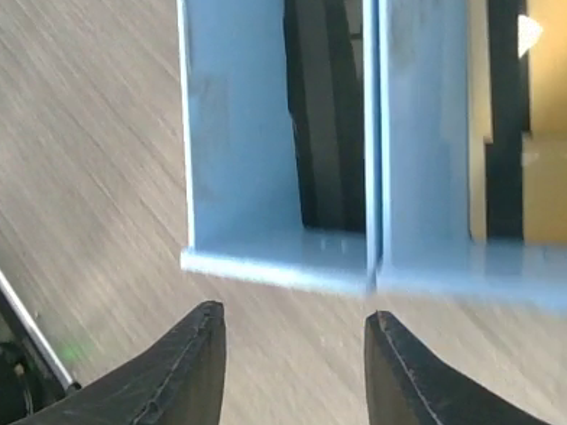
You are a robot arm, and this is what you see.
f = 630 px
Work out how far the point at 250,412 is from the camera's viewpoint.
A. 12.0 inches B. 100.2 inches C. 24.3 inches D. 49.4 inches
A. 12.0 inches
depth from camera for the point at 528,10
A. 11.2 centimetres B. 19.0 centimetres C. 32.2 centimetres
B. 19.0 centimetres
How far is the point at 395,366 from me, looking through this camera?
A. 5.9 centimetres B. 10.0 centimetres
B. 10.0 centimetres
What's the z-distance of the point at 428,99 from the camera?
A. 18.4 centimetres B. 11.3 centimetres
A. 18.4 centimetres
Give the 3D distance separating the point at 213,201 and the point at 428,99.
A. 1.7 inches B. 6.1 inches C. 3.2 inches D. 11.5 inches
C. 3.2 inches
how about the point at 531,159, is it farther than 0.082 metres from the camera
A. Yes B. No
A. Yes
